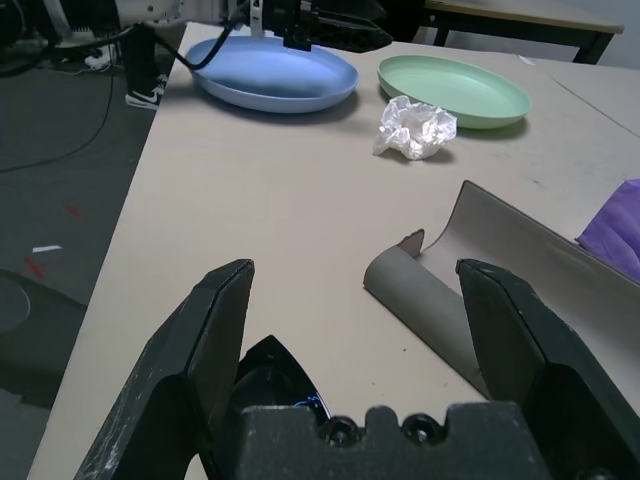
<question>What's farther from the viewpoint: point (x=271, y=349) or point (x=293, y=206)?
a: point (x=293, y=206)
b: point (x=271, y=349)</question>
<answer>a</answer>
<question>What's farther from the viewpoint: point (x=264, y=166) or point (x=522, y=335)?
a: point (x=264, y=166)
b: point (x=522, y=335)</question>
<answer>a</answer>
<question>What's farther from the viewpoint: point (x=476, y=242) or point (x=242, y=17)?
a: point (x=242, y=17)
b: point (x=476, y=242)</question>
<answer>a</answer>
